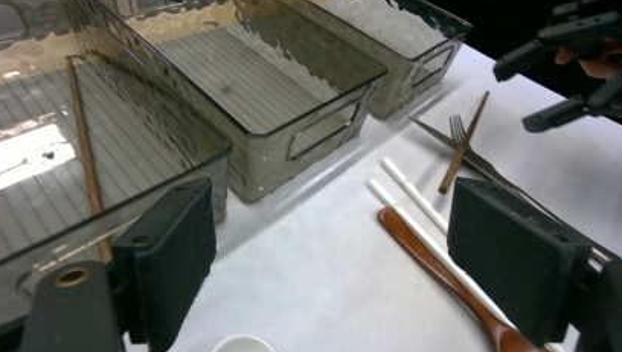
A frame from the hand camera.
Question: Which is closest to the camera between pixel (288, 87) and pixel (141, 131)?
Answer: Pixel (141, 131) sits closer.

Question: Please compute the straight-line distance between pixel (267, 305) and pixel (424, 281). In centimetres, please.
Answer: That's roughly 11.9 cm.

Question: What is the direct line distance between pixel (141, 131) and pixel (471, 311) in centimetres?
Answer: Best guess: 29.7 cm.

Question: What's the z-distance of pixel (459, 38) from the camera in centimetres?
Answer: The depth is 37.8 cm.

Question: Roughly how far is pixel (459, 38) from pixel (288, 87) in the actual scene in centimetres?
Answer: It comes to 20.4 cm.

